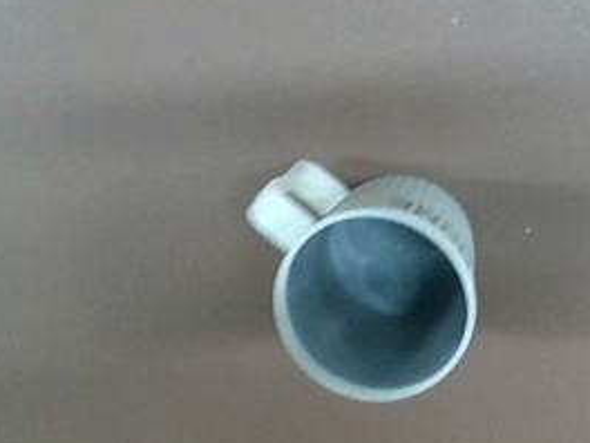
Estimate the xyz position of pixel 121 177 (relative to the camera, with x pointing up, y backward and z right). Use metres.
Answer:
(0.022, -0.472, -0.087)

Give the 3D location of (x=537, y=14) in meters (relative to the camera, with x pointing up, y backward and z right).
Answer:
(0.099, -0.401, 0.116)

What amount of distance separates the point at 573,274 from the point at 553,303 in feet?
0.06

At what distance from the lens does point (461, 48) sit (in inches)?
16.30

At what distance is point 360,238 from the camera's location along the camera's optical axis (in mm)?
440

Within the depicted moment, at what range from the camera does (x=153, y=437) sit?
50.6 centimetres

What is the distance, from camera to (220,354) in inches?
19.07

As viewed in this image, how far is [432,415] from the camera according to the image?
1.522 ft

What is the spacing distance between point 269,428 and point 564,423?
0.16m

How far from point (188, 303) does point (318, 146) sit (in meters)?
0.11

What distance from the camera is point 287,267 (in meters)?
0.36

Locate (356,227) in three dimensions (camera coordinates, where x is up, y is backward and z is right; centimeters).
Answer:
(-0.3, -43.8, 3.2)

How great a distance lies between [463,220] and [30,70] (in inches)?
9.16

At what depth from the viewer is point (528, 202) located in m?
0.42

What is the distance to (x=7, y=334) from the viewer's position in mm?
510

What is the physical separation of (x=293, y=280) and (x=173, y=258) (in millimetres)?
119

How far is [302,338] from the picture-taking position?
1.223ft

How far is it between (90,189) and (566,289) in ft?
0.83
